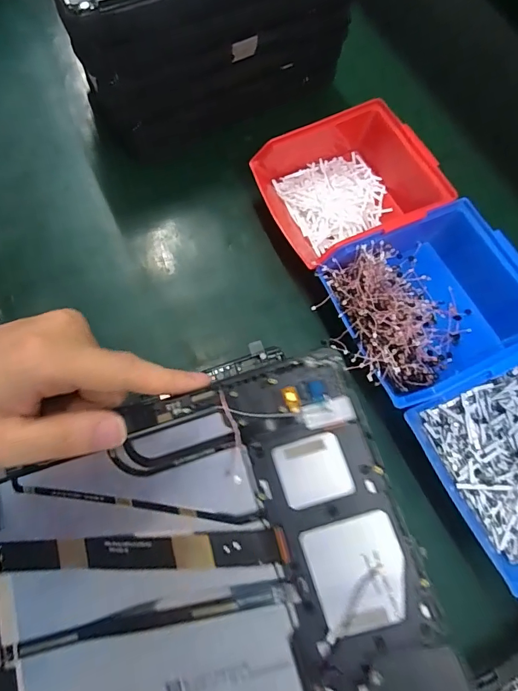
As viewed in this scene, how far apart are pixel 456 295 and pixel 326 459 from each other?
0.793ft

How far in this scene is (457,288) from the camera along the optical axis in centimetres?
39.2

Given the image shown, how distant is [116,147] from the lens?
36.7cm

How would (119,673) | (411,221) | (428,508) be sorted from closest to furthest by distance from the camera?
1. (119,673)
2. (411,221)
3. (428,508)

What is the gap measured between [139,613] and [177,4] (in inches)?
14.48

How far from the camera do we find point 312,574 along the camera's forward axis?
0.723ft

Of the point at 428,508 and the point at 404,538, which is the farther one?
the point at 428,508

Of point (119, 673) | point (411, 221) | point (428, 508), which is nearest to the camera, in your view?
point (119, 673)

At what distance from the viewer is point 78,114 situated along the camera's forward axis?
38.3cm

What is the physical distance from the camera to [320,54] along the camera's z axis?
370mm

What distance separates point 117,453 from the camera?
0.741 feet

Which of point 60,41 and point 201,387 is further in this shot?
point 60,41

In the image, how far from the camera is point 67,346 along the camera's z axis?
0.203 m

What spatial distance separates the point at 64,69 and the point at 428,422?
499 millimetres

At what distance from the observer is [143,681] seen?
0.218 metres

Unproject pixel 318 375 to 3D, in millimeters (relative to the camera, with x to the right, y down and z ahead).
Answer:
(28, 9, 225)

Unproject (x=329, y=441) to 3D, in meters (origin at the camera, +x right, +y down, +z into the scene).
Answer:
(0.032, 0.041, 0.223)

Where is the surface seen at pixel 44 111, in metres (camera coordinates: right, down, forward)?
(-0.232, -0.257, 0.381)

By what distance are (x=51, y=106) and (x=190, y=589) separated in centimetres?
44.6

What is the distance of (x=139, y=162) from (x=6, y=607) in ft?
1.175

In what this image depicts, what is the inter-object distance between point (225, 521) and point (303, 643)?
0.057m

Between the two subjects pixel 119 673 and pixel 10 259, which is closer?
pixel 119 673

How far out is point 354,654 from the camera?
0.216 m
